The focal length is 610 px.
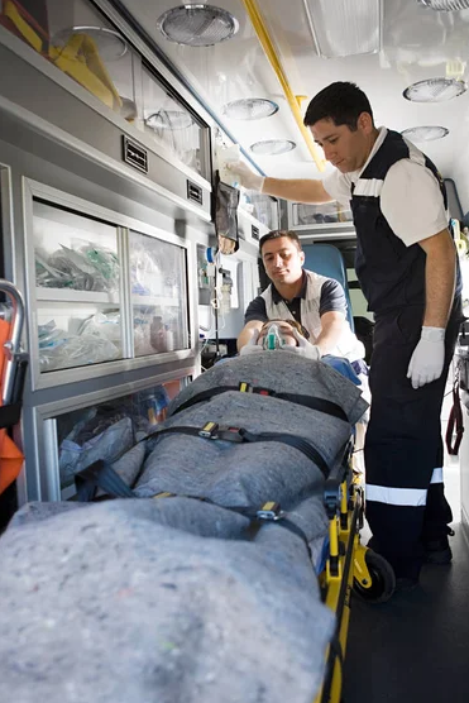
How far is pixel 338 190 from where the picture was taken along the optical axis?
10.5 ft

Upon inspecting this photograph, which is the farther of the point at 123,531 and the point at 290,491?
the point at 290,491

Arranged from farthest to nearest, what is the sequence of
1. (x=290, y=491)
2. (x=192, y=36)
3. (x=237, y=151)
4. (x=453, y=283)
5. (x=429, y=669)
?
1. (x=237, y=151)
2. (x=192, y=36)
3. (x=453, y=283)
4. (x=429, y=669)
5. (x=290, y=491)

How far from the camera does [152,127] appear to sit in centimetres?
304

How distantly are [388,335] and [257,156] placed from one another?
9.81 ft

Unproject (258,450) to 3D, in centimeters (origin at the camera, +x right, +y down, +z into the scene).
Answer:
(6, 25, 154)

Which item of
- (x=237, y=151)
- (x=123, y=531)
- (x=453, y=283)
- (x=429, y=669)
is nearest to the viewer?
(x=123, y=531)

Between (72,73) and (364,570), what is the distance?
7.08 ft

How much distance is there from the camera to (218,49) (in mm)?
3174

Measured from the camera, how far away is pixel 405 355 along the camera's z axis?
8.33 ft

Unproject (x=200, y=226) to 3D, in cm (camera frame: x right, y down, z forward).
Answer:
(-21, -76, 373)

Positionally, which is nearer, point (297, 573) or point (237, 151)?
point (297, 573)

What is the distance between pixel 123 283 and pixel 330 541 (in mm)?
1733

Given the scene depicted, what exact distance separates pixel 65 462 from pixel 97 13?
1826 millimetres

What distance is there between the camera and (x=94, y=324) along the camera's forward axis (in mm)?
2686

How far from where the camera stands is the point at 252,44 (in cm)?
315

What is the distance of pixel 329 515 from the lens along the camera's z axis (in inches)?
61.8

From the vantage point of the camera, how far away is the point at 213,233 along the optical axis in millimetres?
3932

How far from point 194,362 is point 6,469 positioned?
81.8 inches

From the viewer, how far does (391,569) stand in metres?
2.37

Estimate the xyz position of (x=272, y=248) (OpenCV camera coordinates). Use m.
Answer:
(0.24, -0.65, 3.84)

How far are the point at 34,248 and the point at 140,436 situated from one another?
811 mm

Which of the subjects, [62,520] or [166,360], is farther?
[166,360]
